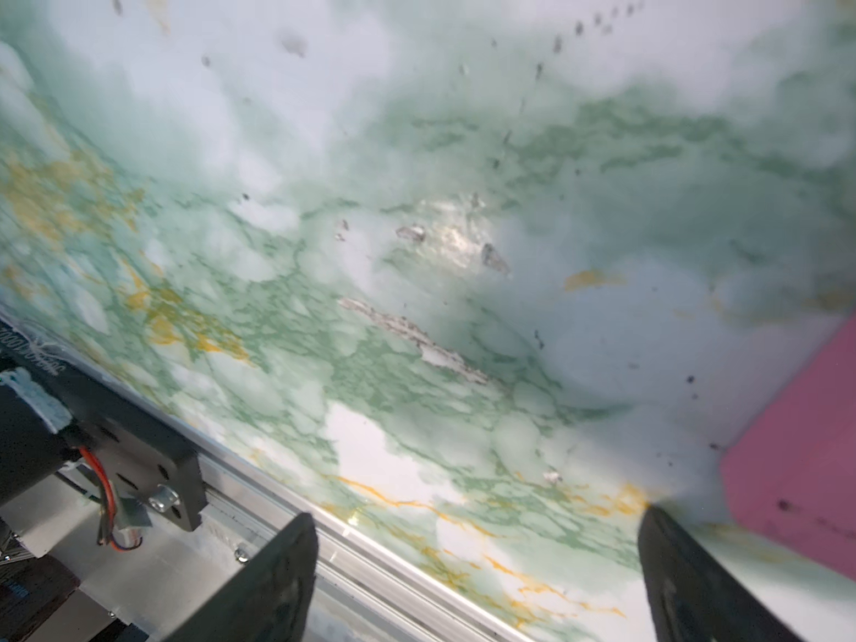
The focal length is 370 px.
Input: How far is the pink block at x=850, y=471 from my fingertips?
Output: About 76 mm straight-line.
